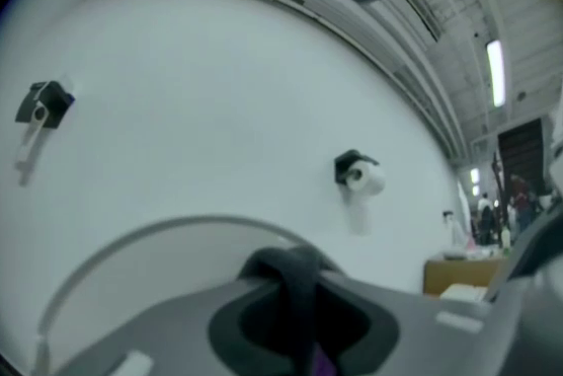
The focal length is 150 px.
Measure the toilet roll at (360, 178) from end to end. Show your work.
Real size ≈ 12.2 cm
Endpoints: (347, 178), (384, 178)
Apparent size = 384 - 347 = 37 px
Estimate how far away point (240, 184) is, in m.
0.36
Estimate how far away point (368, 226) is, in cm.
57.1
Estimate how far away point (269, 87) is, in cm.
47.9
